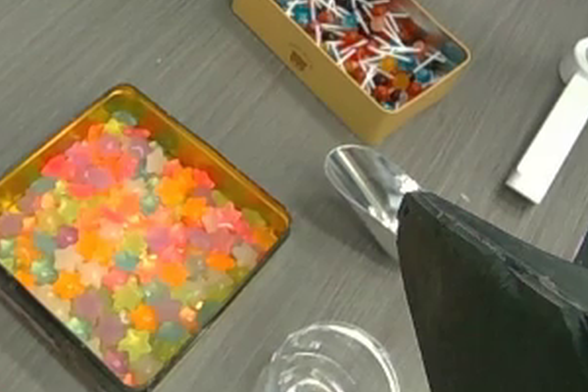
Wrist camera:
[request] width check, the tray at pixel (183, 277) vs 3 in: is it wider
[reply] yes
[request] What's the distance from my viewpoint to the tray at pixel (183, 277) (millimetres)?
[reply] 548 mm or so.
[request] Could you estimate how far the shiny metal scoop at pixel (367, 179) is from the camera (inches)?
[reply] That's 22.2 in.
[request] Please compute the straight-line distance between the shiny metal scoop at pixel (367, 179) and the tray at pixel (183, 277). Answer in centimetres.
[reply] Close to 15.2 cm.
